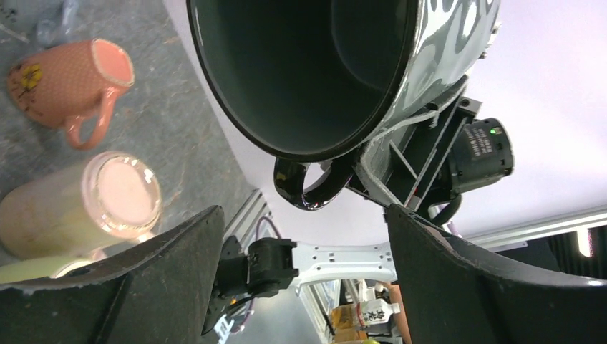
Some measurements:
Question: Of the pink patterned mug near 68,82 and the dark mug near 323,68, how many sit further right in the photo than the dark mug near 323,68: none or one?
Answer: None

Question: If the pink patterned mug near 68,82 stays put and the dark mug near 323,68 is nudged so they touch, which way is the dark mug near 323,68 nudged, left or right, as the camera sees it?
Answer: Left

